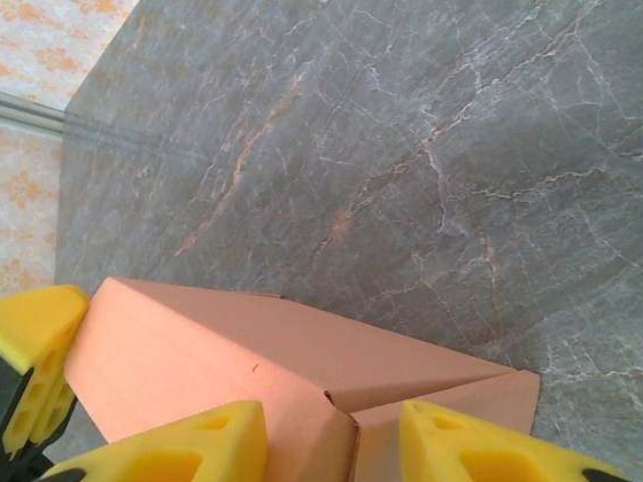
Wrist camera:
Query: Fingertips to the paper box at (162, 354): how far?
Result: Approximately 6.9 centimeters.
